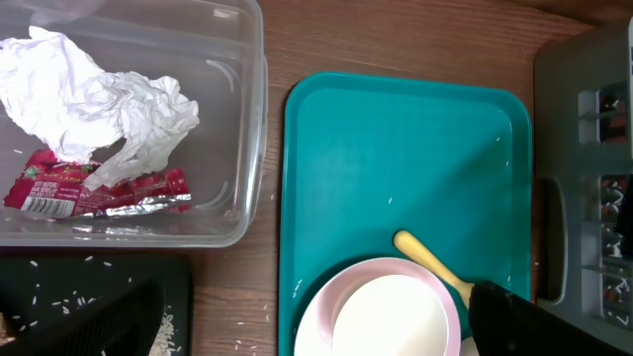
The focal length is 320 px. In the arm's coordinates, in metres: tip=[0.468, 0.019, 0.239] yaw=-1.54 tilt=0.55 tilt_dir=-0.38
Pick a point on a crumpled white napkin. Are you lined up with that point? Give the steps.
Crumpled white napkin: pixel (93, 94)
Spot straight below the gripper: (260, 220)
Error right in the picture ≈ -0.146 m
Error up in the picture ≈ 0.112 m
Picture right, in the arm's axes = (cos(yaw), sin(yaw)) = (cos(-1.54), sin(-1.54)) = (0.031, -1.000)
Picture up, in the arm's axes = (-sin(yaw), cos(yaw)) = (1.000, 0.031)
Move = error right × picture right + error up × picture up = -0.146 × (0.031, -1.000) + 0.112 × (1.000, 0.031) = (0.107, 0.149) m
New position = tip + move = (0.468, 0.019) + (0.107, 0.149) = (0.575, 0.168) m
Distance to move = √(0.107² + 0.149²) = 0.183 m
Lined up (within 0.02 m)? 0.183 ≥ 0.02, so no
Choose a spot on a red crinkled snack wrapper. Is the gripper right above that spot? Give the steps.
Red crinkled snack wrapper: pixel (93, 193)
Spot straight below the gripper: (260, 220)
Error right in the picture ≈ -0.141 m
Error up in the picture ≈ 0.027 m
Picture right, in the arm's axes = (cos(yaw), sin(yaw)) = (cos(-1.54), sin(-1.54)) = (0.031, -1.000)
Picture up, in the arm's axes = (-sin(yaw), cos(yaw)) = (1.000, 0.031)
Move = error right × picture right + error up × picture up = -0.141 × (0.031, -1.000) + 0.027 × (1.000, 0.031) = (0.023, 0.142) m
New position = tip + move = (0.468, 0.019) + (0.023, 0.142) = (0.491, 0.161) m
Distance to move = √(0.023² + 0.142²) = 0.144 m
Lined up (within 0.02 m)? 0.144 ≥ 0.02, so no
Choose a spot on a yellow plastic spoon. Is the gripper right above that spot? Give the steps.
Yellow plastic spoon: pixel (430, 263)
Spot straight below the gripper: (260, 220)
Error right in the picture ≈ 0.190 m
Error up in the picture ≈ -0.049 m
Picture right, in the arm's axes = (cos(yaw), sin(yaw)) = (cos(-1.54), sin(-1.54)) = (0.031, -1.000)
Picture up, in the arm's axes = (-sin(yaw), cos(yaw)) = (1.000, 0.031)
Move = error right × picture right + error up × picture up = 0.190 × (0.031, -1.000) + (-0.049) × (1.000, 0.031) = (-0.043, -0.192) m
New position = tip + move = (0.468, 0.019) + (-0.043, -0.192) = (0.425, -0.173) m
Distance to move = √((-0.043)² + (-0.192)²) = 0.197 m
Lined up (within 0.02 m)? 0.197 ≥ 0.02, so no
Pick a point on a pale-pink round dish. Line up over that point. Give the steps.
Pale-pink round dish: pixel (392, 311)
Spot straight below the gripper: (260, 220)
Error right in the picture ≈ 0.144 m
Error up in the picture ≈ -0.100 m
Picture right, in the arm's axes = (cos(yaw), sin(yaw)) = (cos(-1.54), sin(-1.54)) = (0.031, -1.000)
Picture up, in the arm's axes = (-sin(yaw), cos(yaw)) = (1.000, 0.031)
Move = error right × picture right + error up × picture up = 0.144 × (0.031, -1.000) + (-0.100) × (1.000, 0.031) = (-0.096, -0.147) m
New position = tip + move = (0.468, 0.019) + (-0.096, -0.147) = (0.372, -0.128) m
Distance to move = √((-0.096)² + (-0.147)²) = 0.176 m
Lined up before moving (within 0.02 m)? 0.176 ≥ 0.02, so no
